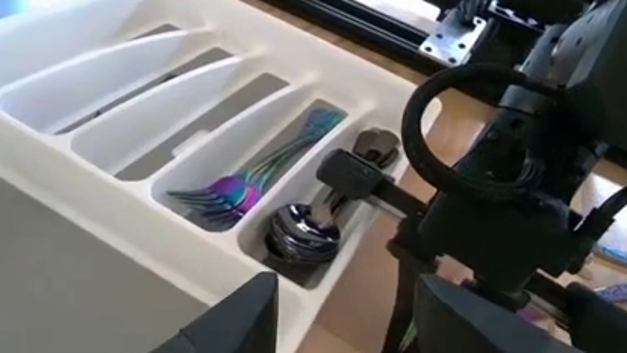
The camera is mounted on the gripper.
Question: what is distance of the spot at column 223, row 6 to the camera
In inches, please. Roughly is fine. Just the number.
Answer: 18

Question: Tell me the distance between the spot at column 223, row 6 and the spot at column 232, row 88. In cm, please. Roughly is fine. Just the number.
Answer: 8

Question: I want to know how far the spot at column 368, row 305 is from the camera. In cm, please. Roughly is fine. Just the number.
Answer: 31

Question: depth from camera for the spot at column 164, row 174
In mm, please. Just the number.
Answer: 292

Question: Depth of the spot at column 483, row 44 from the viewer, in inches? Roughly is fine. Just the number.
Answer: 23

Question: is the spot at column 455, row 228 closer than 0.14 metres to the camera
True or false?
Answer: False

